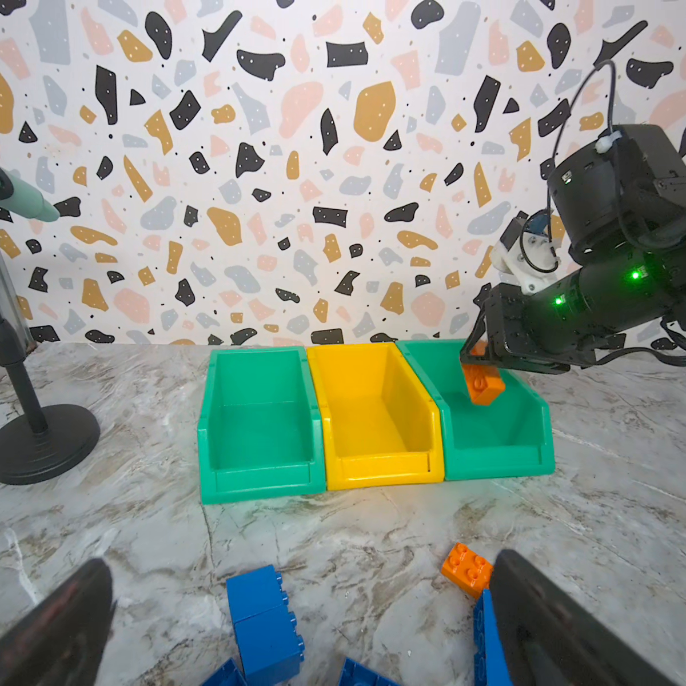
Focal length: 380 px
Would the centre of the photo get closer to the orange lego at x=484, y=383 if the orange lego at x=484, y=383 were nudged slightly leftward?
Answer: yes
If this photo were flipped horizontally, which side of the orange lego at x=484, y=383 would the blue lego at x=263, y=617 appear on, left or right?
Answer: right
